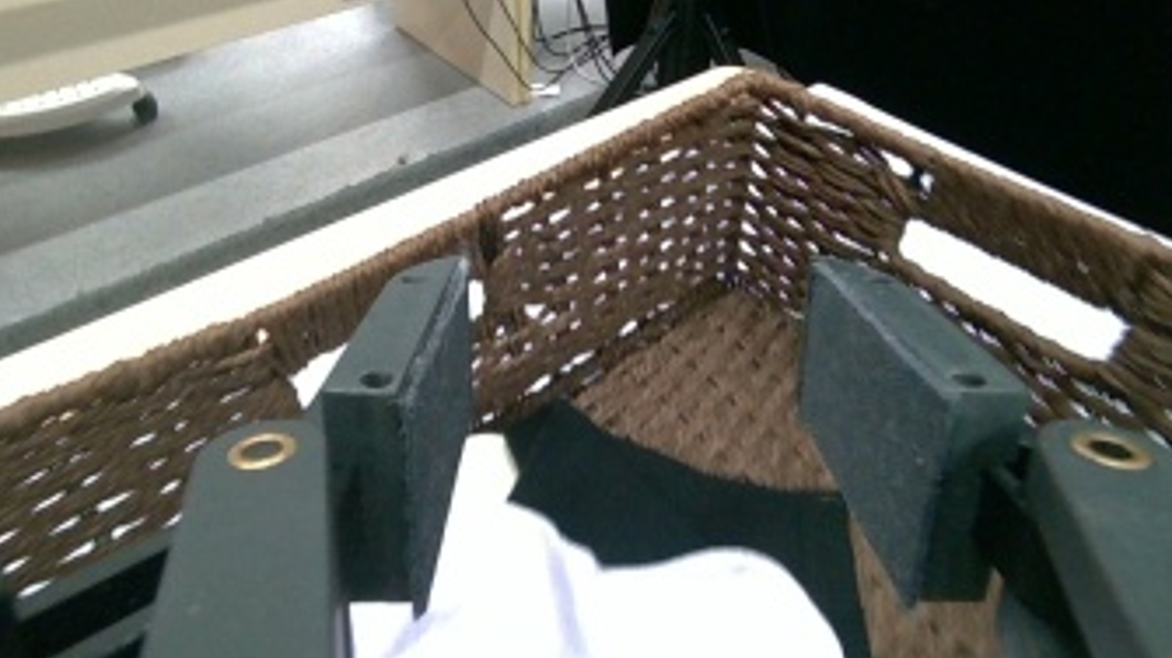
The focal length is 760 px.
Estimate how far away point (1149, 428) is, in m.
0.260
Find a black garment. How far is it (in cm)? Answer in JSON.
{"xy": [638, 509], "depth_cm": 25.9}
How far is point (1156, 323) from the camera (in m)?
0.245
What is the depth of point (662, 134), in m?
0.312
